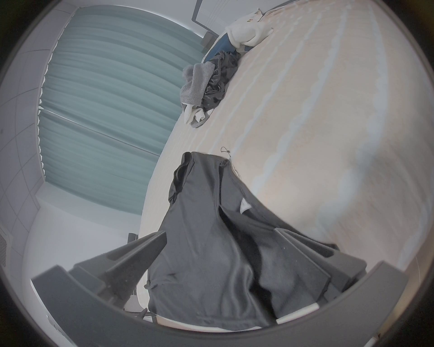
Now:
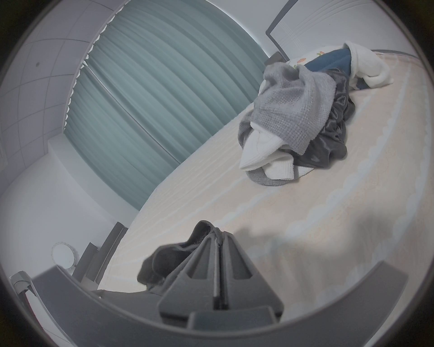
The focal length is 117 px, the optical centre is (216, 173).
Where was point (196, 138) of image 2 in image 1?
[164, 128]
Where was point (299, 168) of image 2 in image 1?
[207, 111]
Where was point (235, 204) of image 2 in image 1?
[190, 141]
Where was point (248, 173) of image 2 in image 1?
[190, 124]
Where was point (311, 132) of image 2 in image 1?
[198, 96]
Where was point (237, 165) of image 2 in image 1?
[190, 127]
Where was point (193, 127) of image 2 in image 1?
[158, 120]
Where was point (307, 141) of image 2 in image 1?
[199, 100]
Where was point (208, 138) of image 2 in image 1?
[174, 124]
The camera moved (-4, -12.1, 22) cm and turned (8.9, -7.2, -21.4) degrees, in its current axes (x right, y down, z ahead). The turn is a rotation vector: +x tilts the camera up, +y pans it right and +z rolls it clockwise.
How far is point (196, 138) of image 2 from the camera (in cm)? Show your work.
Match in image 1: (164, 128)
Lens distortion: too large to triangulate
Depth by eye ≈ 142.7 cm
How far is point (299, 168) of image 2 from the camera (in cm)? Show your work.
Match in image 1: (207, 111)
Lens distortion: too large to triangulate
Depth by eye ≈ 14.5 cm
